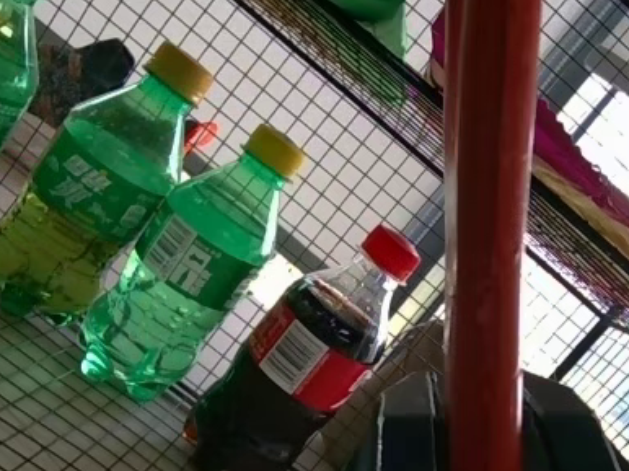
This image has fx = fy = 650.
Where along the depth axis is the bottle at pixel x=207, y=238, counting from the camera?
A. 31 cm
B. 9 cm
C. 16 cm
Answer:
A
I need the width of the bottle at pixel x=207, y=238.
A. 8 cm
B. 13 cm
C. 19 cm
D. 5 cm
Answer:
D
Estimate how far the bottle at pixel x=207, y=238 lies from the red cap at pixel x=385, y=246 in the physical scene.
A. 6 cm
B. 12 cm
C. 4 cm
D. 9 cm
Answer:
D
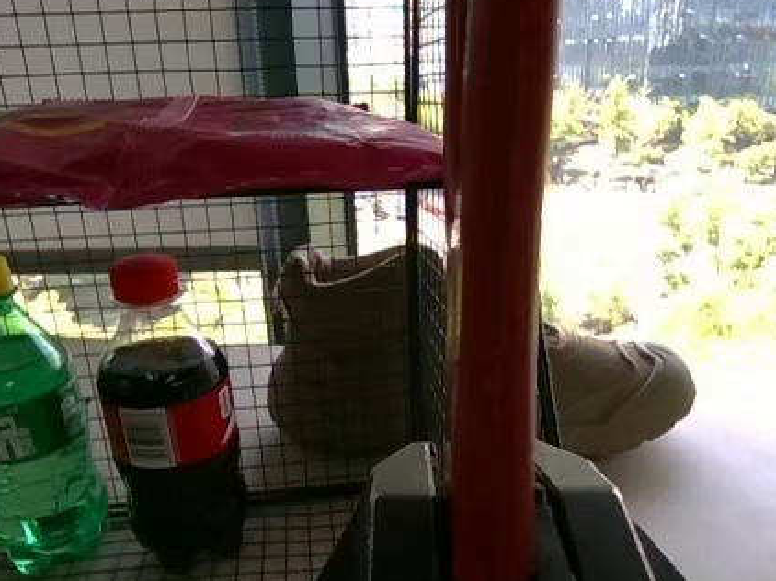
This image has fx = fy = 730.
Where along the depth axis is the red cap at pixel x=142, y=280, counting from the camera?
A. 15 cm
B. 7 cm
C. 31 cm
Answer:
C
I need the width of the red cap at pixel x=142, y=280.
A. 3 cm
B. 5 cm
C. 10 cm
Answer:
A
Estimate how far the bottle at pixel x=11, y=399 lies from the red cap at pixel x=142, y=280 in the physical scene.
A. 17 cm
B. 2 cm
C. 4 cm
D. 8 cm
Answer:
D
